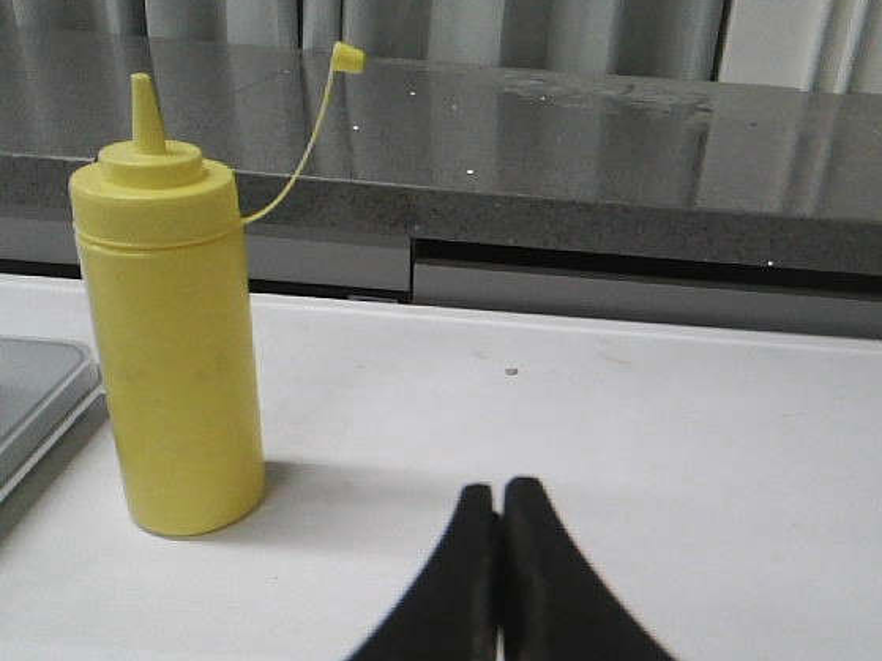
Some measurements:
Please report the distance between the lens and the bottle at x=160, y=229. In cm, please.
Its depth is about 29.3 centimeters.

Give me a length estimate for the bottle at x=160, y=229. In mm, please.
My estimate is 195 millimeters.

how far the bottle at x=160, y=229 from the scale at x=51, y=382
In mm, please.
approx 165 millimeters

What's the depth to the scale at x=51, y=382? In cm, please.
Its depth is about 40.4 centimeters.

